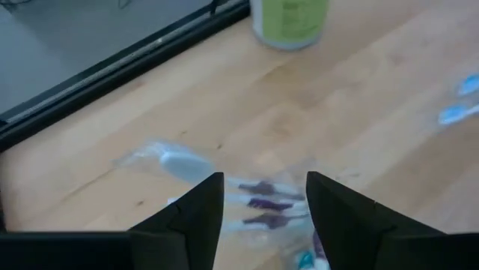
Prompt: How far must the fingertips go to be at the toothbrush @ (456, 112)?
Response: 301 millimeters

